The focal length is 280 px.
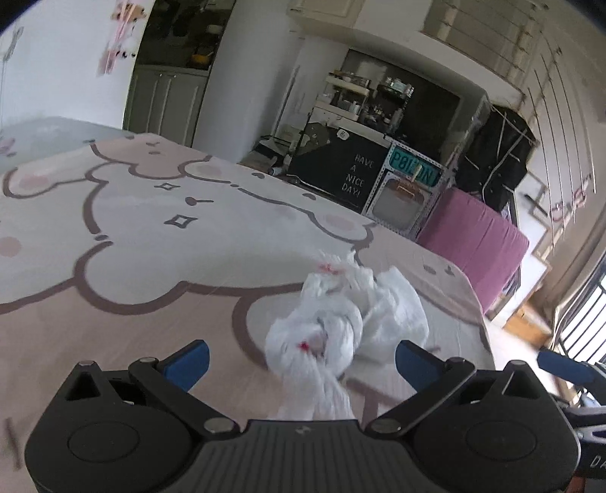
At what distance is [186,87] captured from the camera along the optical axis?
1.74 meters

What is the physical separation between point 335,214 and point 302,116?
2.01 m

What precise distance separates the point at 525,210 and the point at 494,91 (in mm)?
833

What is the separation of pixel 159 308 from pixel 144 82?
2.70 m

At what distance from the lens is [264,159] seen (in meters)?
2.09

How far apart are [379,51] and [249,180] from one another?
1942 mm

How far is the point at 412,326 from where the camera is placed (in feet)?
0.69

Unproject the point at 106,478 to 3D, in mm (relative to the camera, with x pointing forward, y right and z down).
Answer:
(38, -44, 45)

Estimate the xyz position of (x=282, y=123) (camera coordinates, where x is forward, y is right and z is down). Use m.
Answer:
(2.113, -0.199, -1.262)

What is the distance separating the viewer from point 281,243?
1.031ft

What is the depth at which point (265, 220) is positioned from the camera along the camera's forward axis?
344mm

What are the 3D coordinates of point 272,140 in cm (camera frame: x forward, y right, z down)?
(212.2, -27.3, -110.4)

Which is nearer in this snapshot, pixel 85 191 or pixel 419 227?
pixel 85 191

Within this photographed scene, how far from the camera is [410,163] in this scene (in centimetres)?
162.6

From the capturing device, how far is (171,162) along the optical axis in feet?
1.32

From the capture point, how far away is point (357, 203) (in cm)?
191.4

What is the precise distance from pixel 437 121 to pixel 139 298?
228.5cm

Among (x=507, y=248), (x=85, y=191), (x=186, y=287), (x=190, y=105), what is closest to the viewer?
(x=186, y=287)

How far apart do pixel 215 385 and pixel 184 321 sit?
54mm

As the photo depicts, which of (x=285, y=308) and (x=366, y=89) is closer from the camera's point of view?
(x=285, y=308)

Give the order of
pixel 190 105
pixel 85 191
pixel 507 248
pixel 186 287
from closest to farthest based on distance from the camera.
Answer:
1. pixel 186 287
2. pixel 85 191
3. pixel 507 248
4. pixel 190 105

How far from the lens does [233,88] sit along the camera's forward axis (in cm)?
167.3

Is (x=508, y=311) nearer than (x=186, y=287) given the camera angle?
No
